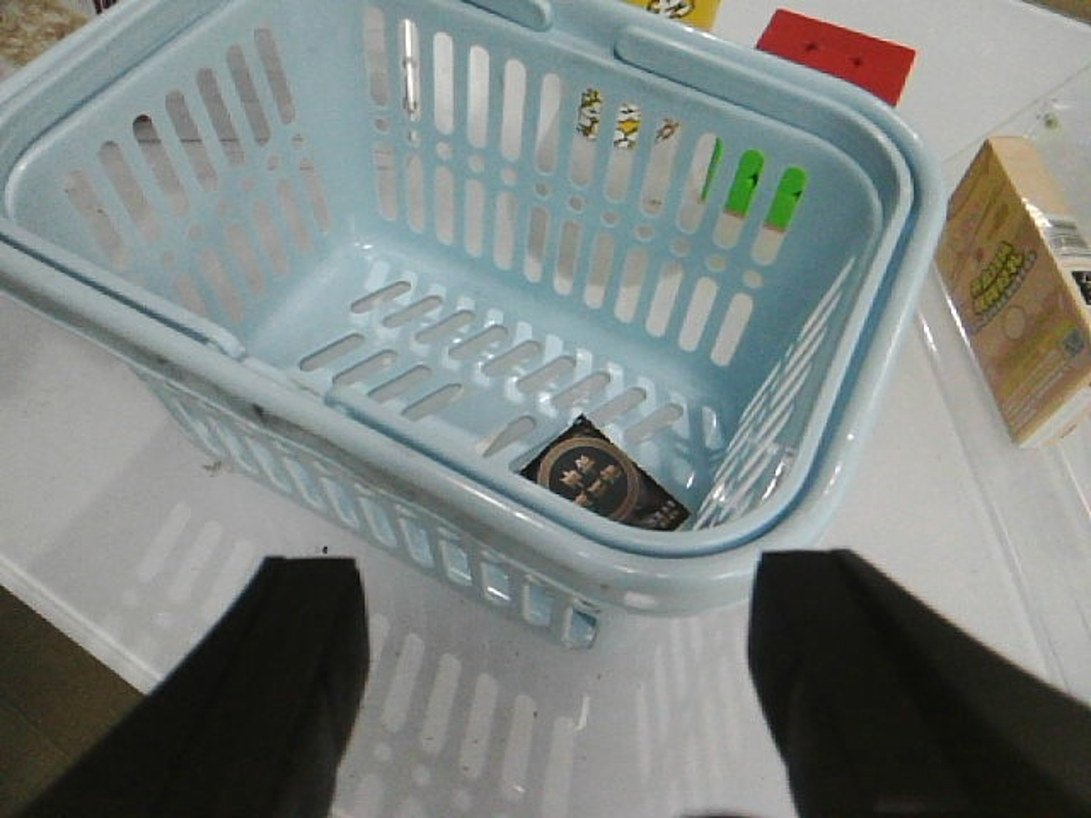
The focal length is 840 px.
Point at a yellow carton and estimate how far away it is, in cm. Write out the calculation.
Position in the image: (1013, 259)
Edges: (971, 166), (1083, 415)
Span in pixels = sqrt((1083 - 971)^2 + (415 - 166)^2) = 273 px
Real span ≈ 15.7 cm
Distance from the camera = focal length * real span / span in pixels = 840 * 15.7 / 273 = 48.3 cm
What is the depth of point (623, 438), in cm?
44.5
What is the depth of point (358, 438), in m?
0.230
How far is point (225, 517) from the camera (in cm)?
41.7
